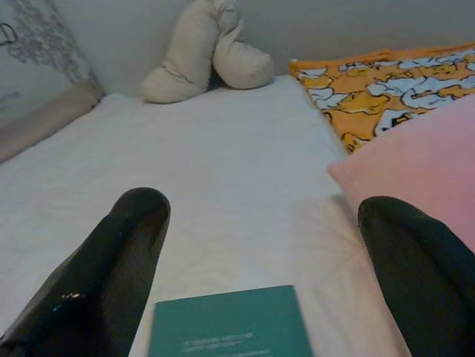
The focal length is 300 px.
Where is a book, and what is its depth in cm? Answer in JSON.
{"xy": [230, 324], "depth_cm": 29.1}
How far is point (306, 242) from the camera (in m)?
0.375
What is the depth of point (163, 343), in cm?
28.6
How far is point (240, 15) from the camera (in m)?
1.005
